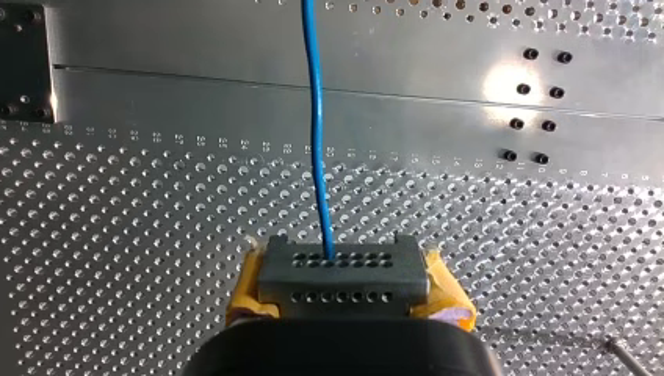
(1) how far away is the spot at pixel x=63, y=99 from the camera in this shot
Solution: Somewhere near 0.423 metres.
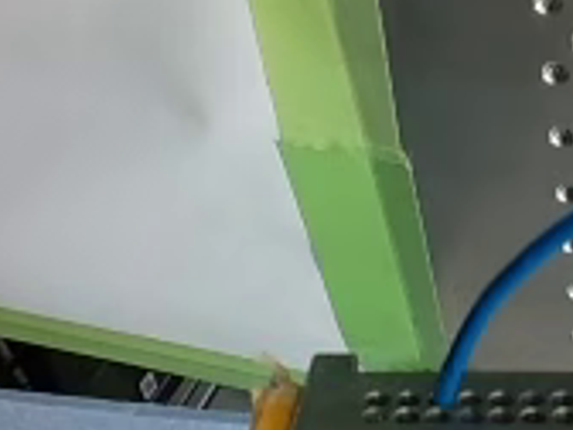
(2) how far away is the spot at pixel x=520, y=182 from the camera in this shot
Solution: Somewhere near 0.287 metres.
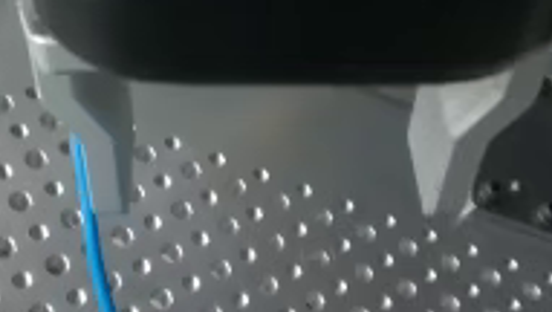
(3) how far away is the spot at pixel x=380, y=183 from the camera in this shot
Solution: Somewhere near 0.394 metres.
